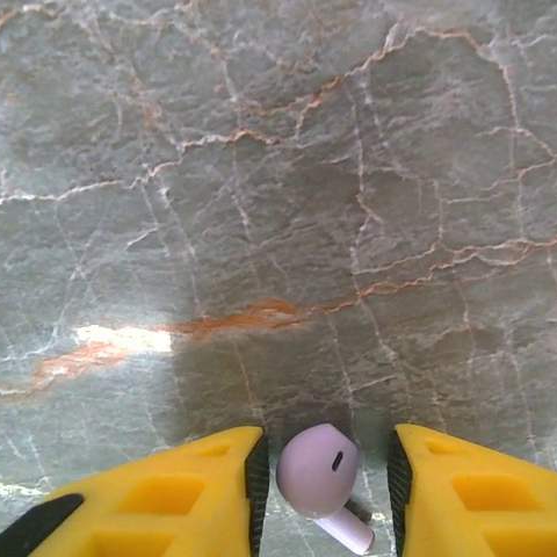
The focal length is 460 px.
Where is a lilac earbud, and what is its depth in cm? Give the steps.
Pixel: (318, 463)
Opposite edges: (307, 517), (358, 466)
Apparent span = √((358 − 307)² + (517 − 466)²) = 72 px
Physical span ≈ 1.3 cm
Depth = focal length × physical span ÷ apparent span = 460 × 1.3 ÷ 72 = 8.3 cm
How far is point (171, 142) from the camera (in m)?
0.074
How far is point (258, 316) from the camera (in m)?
0.083
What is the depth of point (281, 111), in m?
0.072
